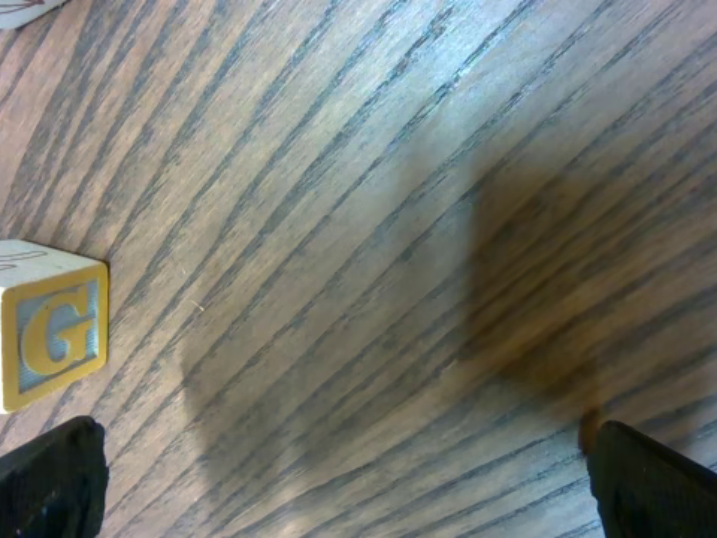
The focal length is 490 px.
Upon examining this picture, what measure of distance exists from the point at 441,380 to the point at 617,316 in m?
0.038

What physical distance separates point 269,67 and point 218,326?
61mm

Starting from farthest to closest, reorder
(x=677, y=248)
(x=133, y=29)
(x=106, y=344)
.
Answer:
1. (x=106, y=344)
2. (x=133, y=29)
3. (x=677, y=248)

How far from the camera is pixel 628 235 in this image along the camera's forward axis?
0.089 meters

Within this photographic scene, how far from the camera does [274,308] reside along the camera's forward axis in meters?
0.114

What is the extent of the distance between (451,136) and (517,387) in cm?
5.3

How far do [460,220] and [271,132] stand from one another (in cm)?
4.5

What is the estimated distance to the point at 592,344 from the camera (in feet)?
0.313

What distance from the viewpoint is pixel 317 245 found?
0.352ft

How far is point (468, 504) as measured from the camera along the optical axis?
11.1 cm

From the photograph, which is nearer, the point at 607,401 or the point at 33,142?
the point at 607,401

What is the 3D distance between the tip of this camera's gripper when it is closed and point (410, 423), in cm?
2.0

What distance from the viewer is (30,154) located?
12.5cm

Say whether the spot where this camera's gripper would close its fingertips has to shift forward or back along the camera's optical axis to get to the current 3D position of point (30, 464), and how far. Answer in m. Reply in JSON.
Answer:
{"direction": "back", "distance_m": 0.022}

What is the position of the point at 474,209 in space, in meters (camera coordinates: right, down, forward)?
(0.023, -0.012, 0.096)

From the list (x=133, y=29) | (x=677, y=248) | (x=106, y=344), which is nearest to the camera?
(x=677, y=248)

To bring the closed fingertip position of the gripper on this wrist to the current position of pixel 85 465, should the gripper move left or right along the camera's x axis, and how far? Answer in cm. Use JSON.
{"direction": "left", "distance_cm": 4.8}

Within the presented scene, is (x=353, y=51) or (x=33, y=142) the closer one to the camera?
(x=353, y=51)

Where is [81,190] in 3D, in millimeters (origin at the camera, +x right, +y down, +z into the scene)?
(-70, -20, 122)

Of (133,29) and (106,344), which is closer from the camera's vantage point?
(133,29)

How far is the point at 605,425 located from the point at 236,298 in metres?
0.083

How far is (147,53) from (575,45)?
9.0 centimetres

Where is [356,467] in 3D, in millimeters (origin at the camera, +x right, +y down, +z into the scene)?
(-1, 48, 117)

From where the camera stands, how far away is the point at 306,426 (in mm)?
118

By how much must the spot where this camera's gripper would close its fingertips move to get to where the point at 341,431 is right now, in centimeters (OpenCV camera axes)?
(-0.4, 0.4, 2.1)

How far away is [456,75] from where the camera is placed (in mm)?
92

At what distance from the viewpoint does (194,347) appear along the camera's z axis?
123 millimetres
